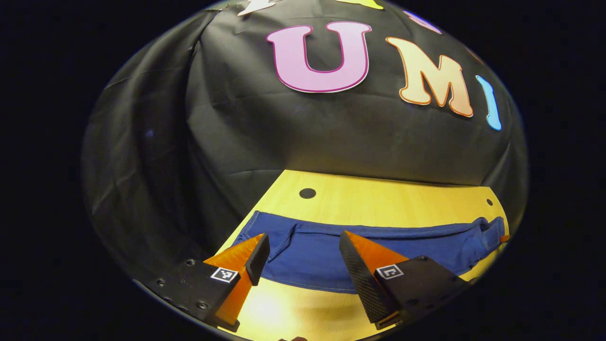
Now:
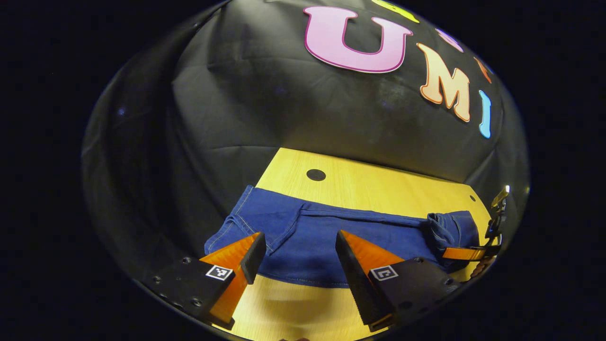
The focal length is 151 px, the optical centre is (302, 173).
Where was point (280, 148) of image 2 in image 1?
[284, 171]
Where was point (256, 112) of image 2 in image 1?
[257, 143]
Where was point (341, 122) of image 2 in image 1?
[326, 144]
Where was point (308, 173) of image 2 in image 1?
[301, 192]
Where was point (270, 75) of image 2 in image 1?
[259, 110]
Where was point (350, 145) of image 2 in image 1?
[340, 163]
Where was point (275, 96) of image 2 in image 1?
[268, 129]
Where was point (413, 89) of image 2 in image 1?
[391, 96]
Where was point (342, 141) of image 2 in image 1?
[332, 160]
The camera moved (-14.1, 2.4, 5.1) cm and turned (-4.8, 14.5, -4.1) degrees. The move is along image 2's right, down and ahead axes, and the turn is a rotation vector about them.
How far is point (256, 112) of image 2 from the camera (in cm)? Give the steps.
Match in image 1: (257, 143)
Lens distortion: too large to triangulate
Estimated depth ≈ 40.7 cm
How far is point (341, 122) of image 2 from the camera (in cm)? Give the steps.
Match in image 1: (326, 144)
Lens distortion: too large to triangulate
Estimated depth ≈ 39.6 cm
